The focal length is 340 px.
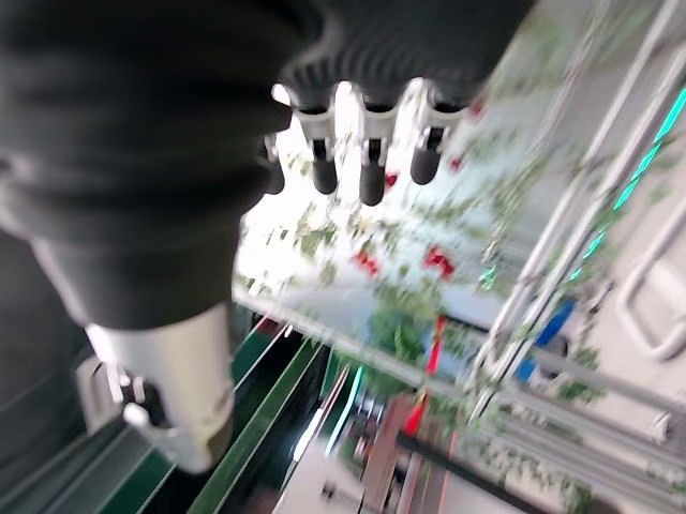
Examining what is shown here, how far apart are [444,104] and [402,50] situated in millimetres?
34

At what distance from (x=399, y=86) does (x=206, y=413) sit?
15.9 cm

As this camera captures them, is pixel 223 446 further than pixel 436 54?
Yes

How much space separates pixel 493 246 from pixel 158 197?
76.9 cm

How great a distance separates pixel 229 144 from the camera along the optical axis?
0.063m

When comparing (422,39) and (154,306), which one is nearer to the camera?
(422,39)

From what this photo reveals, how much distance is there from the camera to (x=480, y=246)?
733mm

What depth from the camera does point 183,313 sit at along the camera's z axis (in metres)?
0.119

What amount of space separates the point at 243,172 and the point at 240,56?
0.075ft

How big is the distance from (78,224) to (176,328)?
0.066 meters

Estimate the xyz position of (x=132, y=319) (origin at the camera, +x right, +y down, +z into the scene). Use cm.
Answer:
(-6.5, 1.6, 11.2)

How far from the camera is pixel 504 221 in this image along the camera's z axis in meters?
0.701

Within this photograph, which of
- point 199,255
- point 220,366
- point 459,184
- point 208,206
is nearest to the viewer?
point 208,206

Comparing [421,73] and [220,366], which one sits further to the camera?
[220,366]

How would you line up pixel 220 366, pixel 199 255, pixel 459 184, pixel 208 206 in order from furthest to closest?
1. pixel 459 184
2. pixel 220 366
3. pixel 199 255
4. pixel 208 206

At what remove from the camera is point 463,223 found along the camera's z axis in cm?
72.3

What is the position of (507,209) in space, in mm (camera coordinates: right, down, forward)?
(363, -125, 689)

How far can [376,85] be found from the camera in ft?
0.287

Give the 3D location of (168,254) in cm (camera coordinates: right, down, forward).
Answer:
(-4.6, -0.5, 9.9)

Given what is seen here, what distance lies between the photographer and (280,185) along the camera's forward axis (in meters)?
0.125

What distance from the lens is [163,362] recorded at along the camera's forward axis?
0.129 meters

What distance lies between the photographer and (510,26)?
70mm
